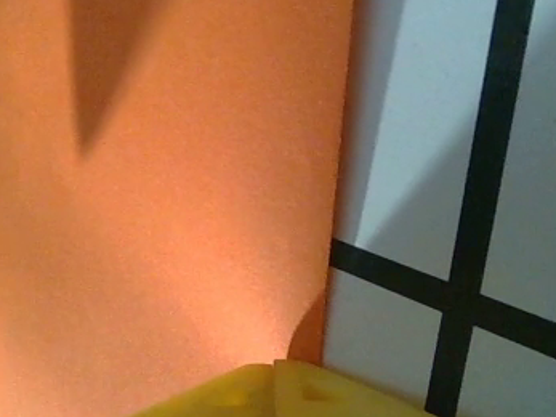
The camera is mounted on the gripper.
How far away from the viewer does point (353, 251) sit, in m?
about 0.08 metres
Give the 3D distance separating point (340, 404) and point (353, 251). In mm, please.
about 19 millimetres
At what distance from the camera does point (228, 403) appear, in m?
about 0.08 metres
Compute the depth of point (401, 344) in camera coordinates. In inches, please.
about 3 inches
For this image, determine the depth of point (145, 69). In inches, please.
about 4 inches
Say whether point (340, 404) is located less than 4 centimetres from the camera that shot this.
no
